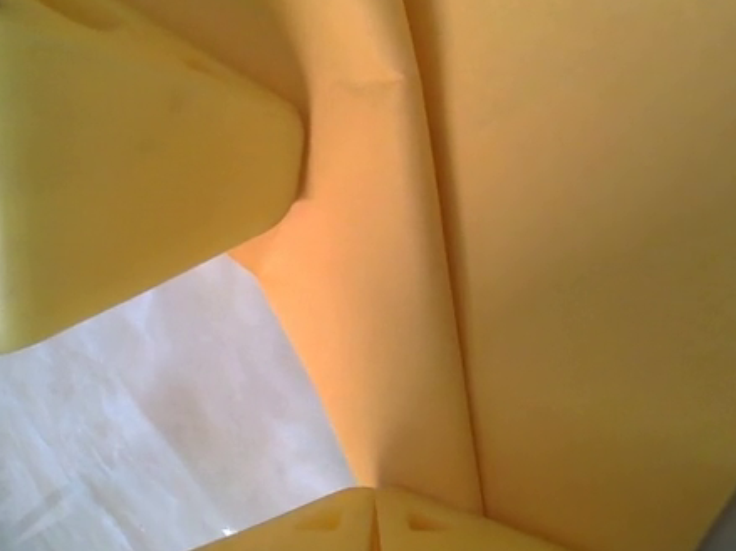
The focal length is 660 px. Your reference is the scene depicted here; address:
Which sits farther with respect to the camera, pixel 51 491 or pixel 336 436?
pixel 51 491

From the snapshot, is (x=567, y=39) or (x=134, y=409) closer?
(x=567, y=39)

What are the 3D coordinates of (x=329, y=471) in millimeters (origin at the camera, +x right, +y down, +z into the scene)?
(-6, 31, 103)

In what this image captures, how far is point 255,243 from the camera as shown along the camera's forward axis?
0.313 ft

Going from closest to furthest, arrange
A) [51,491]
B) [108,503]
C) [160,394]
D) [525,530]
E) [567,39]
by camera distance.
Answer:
[567,39] < [525,530] < [160,394] < [108,503] < [51,491]

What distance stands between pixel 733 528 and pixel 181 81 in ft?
0.216

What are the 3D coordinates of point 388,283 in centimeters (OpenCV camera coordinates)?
(0.2, 0.1, 7.8)

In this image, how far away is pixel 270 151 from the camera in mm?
75

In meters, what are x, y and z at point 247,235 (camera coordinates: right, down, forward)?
(-0.015, -0.005, 0.081)

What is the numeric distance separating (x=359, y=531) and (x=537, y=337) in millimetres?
30

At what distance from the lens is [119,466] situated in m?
0.164

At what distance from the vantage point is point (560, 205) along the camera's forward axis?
0.062 meters

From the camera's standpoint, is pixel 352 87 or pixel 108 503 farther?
pixel 108 503

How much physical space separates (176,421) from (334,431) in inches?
1.94

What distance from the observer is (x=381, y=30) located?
66mm

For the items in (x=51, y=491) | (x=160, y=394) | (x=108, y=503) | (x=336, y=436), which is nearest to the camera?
(x=336, y=436)

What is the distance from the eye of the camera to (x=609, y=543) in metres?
0.070

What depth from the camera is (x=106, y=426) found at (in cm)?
16.2

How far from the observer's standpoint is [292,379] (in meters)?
0.102

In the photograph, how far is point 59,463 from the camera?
0.197 metres
